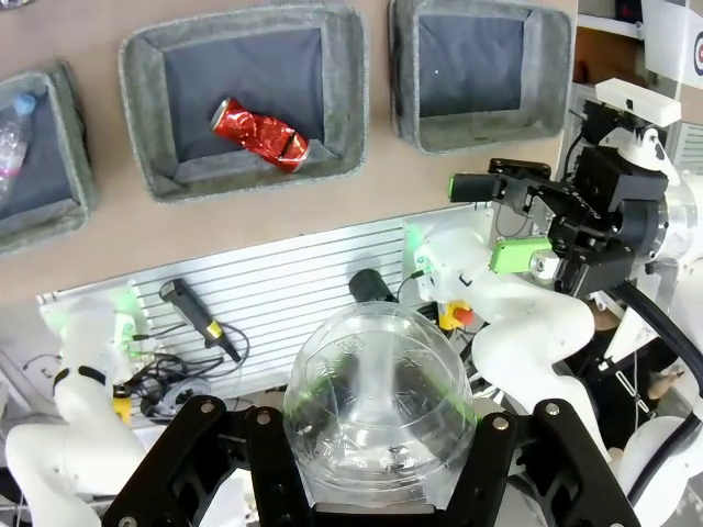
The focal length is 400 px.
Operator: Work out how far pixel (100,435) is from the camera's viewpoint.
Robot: About 44.7 cm from the camera.
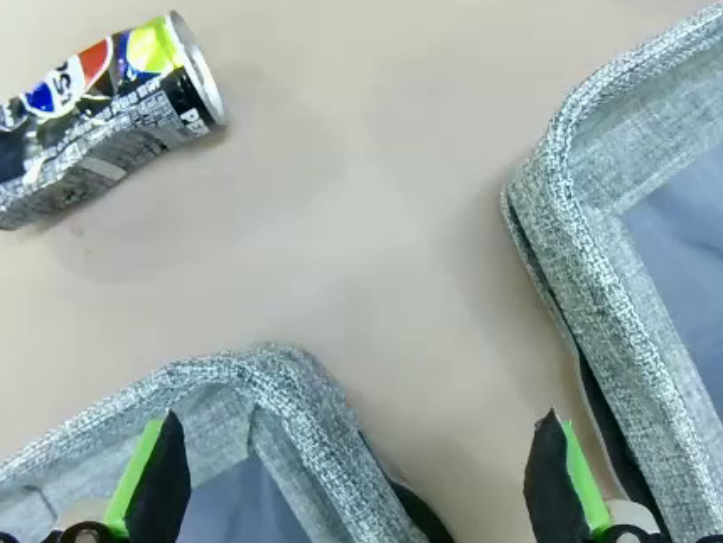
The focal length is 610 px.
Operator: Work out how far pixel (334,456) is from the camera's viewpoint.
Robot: About 18.8 cm from the camera.
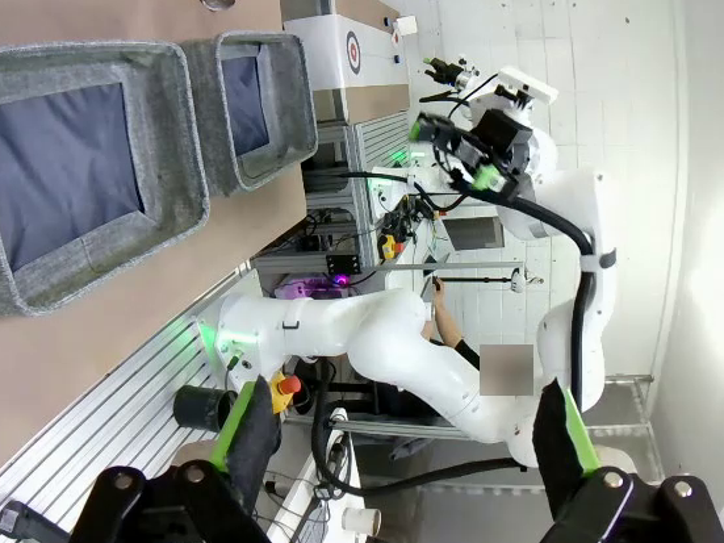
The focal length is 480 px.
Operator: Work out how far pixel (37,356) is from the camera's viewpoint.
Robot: About 42.6 cm from the camera.
